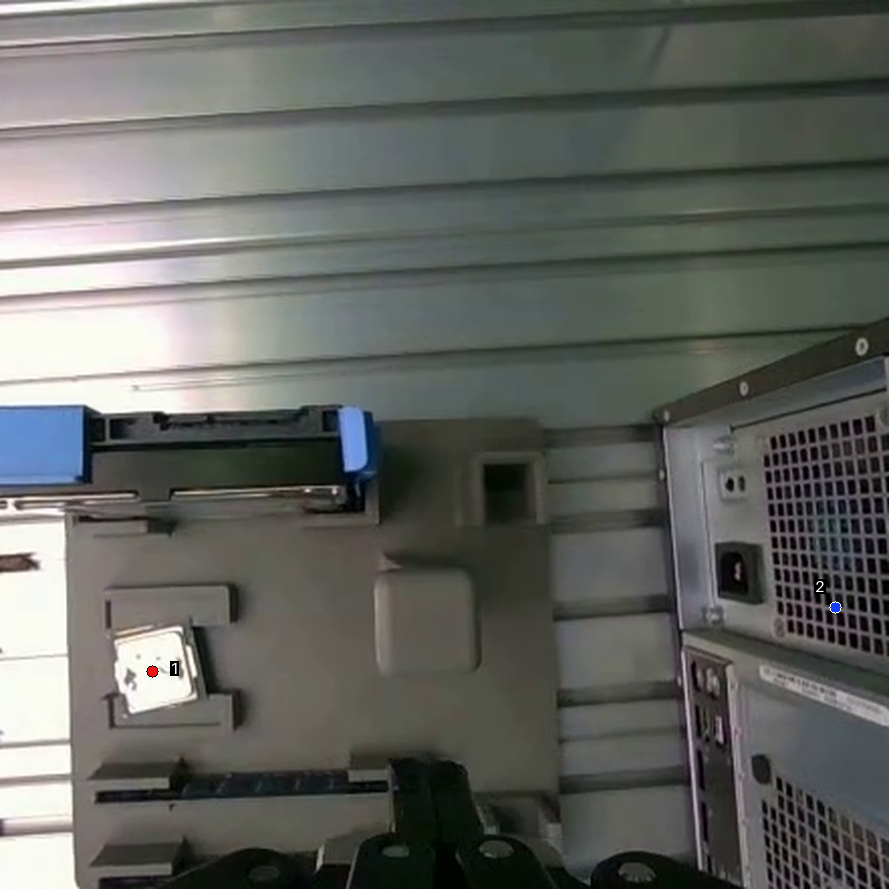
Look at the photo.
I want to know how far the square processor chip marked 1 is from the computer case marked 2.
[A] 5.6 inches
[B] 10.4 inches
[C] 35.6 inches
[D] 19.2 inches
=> [B] 10.4 inches
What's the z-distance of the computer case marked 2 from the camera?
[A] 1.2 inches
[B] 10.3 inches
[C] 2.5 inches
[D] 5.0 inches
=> [B] 10.3 inches
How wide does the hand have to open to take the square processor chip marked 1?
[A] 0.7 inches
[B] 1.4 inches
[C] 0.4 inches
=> [B] 1.4 inches
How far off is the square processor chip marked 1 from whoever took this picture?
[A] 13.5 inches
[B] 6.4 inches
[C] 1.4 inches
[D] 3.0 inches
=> [A] 13.5 inches
